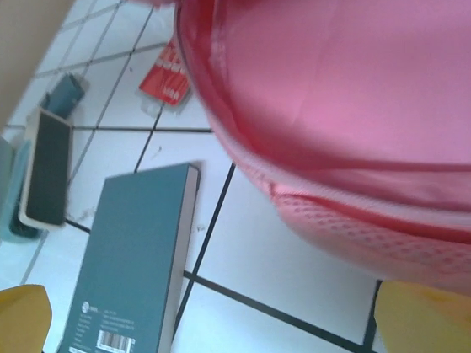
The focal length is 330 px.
**If I jog the gripper right, will it be heading toward the barcode?**
No

**Based on this photo, does the teal book appear right of the end effector?**
No

**do the fingertips overshoot the barcode when the gripper goes 0.05m forward?**
No

**Would the fingertips undershoot the level of the teal book were the gripper moved 0.2m forward along its axis?**
No

